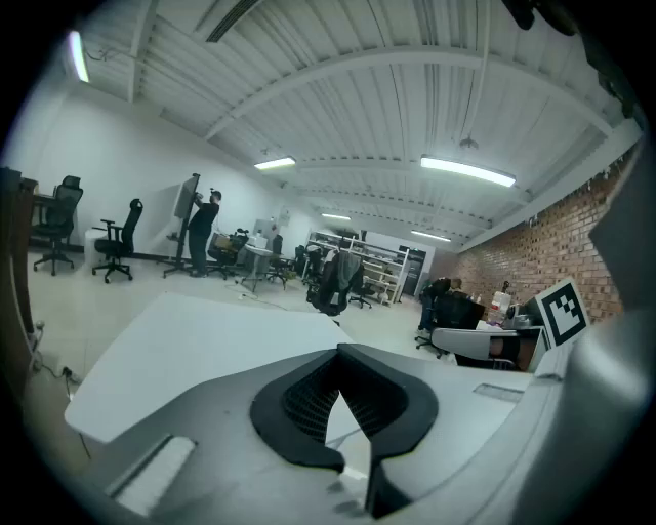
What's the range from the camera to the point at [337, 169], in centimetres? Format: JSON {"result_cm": 262.3}
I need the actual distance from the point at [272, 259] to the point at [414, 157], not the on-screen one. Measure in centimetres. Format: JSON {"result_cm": 368.0}
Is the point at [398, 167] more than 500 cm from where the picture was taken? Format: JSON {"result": false}
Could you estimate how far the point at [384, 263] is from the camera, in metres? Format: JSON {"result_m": 4.721}
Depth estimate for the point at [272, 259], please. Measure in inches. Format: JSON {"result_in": 150.3}
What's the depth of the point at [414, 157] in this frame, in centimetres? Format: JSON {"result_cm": 187.1}
